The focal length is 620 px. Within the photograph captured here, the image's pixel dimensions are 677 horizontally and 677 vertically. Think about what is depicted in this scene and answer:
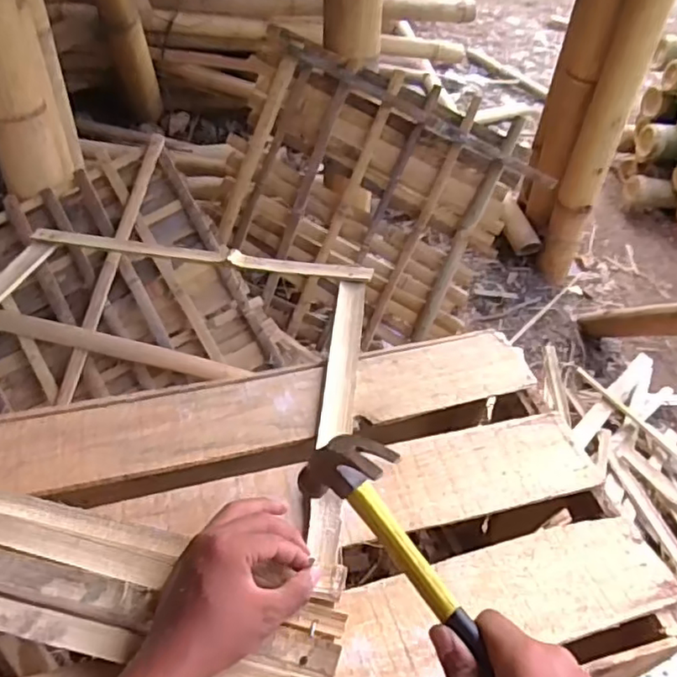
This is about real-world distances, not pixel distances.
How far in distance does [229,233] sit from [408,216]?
0.35m

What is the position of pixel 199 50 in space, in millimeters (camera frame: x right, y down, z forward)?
(-366, -758, 1623)

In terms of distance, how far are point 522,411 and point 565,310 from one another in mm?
712

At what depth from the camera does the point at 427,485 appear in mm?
581

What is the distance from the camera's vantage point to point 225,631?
0.42 metres

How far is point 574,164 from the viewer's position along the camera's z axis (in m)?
1.23

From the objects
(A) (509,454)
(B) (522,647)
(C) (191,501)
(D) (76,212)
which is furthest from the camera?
(D) (76,212)

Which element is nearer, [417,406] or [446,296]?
[417,406]

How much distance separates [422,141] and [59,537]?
0.82 meters

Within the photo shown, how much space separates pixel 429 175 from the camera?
1058 millimetres

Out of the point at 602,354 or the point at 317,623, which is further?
the point at 602,354

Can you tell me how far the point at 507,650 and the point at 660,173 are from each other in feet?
5.57

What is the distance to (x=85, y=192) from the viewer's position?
100.6 cm

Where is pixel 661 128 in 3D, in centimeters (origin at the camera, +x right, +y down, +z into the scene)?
(83.7, -54.5, 159.8)

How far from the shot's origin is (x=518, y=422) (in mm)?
651

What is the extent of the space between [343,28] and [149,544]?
0.89m

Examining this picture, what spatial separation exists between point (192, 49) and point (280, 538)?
1.49 meters

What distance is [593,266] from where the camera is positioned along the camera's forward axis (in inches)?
58.97

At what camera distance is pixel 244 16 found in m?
1.58

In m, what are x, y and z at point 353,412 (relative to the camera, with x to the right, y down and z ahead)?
(0.015, 0.077, 0.639)

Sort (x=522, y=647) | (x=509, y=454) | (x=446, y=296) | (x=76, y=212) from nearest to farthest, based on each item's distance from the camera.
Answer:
(x=522, y=647)
(x=509, y=454)
(x=76, y=212)
(x=446, y=296)

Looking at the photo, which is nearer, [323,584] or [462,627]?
[462,627]

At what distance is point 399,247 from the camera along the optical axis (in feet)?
3.65
